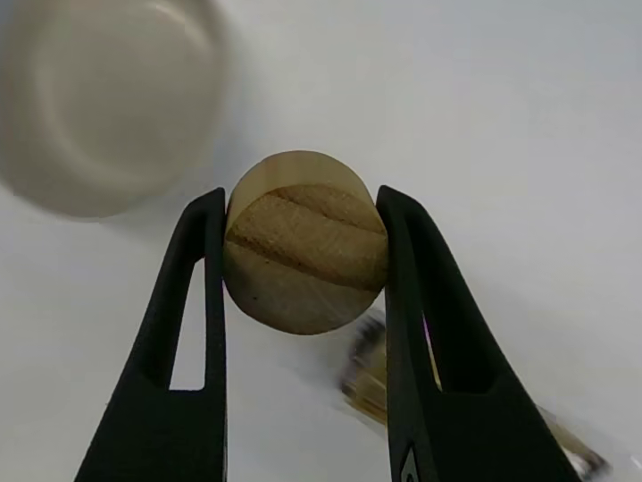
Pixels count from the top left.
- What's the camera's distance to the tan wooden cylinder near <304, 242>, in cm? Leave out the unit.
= 11.7
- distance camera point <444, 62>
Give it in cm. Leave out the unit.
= 27.3
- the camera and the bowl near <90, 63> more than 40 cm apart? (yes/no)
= No.
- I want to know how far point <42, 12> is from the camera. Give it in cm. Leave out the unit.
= 24.7
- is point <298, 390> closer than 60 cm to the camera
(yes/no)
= Yes.
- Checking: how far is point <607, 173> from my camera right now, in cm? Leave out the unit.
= 27.8
